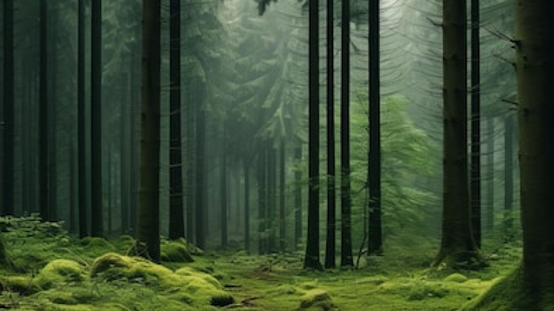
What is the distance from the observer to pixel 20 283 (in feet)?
26.4

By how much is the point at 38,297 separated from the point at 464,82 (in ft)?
32.5

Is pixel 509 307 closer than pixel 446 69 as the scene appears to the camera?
Yes

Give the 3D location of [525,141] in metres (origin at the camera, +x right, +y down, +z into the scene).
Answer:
(3.08, -0.18, 7.92)

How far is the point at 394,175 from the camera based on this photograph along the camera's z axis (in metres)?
23.7

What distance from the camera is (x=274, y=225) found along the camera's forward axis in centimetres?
3441

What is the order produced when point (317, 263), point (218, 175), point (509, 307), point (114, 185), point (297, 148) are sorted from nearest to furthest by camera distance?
point (509, 307)
point (317, 263)
point (297, 148)
point (114, 185)
point (218, 175)

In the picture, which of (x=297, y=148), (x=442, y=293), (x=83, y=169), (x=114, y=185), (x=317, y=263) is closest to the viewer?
(x=442, y=293)

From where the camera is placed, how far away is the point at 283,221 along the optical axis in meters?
33.5

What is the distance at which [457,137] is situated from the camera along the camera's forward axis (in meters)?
13.5

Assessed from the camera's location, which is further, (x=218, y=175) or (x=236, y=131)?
(x=218, y=175)

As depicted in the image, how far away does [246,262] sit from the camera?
69.6ft

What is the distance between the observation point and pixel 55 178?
31516mm

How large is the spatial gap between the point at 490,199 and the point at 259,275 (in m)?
21.8

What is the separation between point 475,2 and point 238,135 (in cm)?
2266

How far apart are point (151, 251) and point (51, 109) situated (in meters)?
20.1

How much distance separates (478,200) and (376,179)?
349cm

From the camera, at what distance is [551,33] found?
7795 millimetres

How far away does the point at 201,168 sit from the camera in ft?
117

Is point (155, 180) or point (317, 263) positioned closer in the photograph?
point (155, 180)

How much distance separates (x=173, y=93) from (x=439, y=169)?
27158 mm

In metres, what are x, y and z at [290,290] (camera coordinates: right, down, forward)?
(0.26, 2.65, 12.46)

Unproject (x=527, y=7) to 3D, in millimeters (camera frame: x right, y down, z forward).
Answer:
(3113, -1835, 7868)
